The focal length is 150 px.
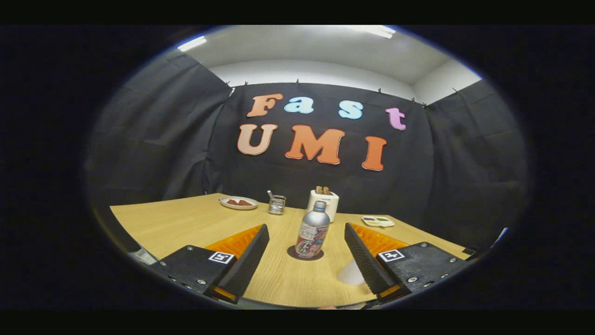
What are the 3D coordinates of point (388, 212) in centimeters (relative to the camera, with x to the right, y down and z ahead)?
(55.7, 28.1, 82.3)

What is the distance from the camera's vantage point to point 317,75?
979 mm

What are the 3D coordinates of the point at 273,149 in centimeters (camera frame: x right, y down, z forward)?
(-17.7, -17.9, 96.2)

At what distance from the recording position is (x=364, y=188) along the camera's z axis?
85.6 cm

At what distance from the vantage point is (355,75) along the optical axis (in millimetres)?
949

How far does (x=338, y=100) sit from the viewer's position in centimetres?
89.8

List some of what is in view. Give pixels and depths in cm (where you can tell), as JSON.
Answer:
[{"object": "rack", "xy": [277, 204], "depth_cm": 68.4}, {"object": "dark coaster", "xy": [317, 257], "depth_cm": 32.2}, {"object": "worktop", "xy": [186, 223], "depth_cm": 35.7}, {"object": "pale cup", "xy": [351, 273]}, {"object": "toaster", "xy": [332, 206], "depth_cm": 61.5}, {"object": "bottle", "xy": [312, 231], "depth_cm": 29.3}]

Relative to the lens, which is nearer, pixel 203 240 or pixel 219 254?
pixel 219 254

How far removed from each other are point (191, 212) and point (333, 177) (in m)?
0.773

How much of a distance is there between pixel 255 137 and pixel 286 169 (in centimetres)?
33.7

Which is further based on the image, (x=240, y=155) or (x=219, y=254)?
(x=240, y=155)

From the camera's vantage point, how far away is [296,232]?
1.572 ft

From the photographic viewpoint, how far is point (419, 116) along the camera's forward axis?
77.8cm

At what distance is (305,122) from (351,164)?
42.0cm

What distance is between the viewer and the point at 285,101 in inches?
37.81

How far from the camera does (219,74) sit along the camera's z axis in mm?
1108

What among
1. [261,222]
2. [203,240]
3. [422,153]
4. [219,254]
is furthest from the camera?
[422,153]

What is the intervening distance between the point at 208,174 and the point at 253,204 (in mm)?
545
